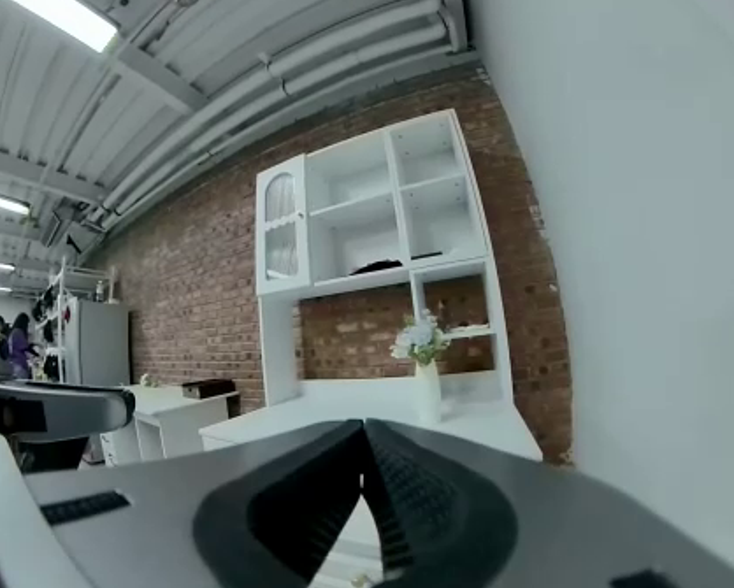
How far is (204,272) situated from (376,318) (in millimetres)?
1363

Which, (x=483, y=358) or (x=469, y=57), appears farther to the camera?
(x=469, y=57)

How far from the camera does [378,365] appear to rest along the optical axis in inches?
48.74

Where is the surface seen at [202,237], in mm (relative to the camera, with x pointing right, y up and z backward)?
(-1261, 430, -1817)

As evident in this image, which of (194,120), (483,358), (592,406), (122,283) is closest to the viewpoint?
(592,406)

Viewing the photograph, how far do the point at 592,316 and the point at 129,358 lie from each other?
11.312 feet

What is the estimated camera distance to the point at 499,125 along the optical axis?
1152mm

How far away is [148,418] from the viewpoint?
3.405ft

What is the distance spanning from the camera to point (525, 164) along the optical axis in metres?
1.09

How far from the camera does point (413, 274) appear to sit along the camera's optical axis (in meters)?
0.93

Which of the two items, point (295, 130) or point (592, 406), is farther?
point (295, 130)

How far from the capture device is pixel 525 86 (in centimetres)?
79.5

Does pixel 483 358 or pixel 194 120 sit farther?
pixel 194 120

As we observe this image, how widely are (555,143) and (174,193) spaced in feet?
9.34

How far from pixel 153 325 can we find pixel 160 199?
4.178ft

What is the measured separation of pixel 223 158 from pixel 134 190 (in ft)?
3.44

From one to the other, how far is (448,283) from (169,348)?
7.091 ft

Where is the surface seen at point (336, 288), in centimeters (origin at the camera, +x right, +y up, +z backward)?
(-13.7, 2.3, -117.4)

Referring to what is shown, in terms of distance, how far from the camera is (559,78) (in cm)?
55.3

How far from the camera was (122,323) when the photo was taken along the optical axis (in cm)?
201.8

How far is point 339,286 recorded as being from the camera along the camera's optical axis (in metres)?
1.13

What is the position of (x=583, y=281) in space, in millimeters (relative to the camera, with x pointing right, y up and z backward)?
(744, 40, -765)

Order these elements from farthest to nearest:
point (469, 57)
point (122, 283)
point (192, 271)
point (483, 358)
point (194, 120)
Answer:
1. point (122, 283)
2. point (192, 271)
3. point (194, 120)
4. point (469, 57)
5. point (483, 358)
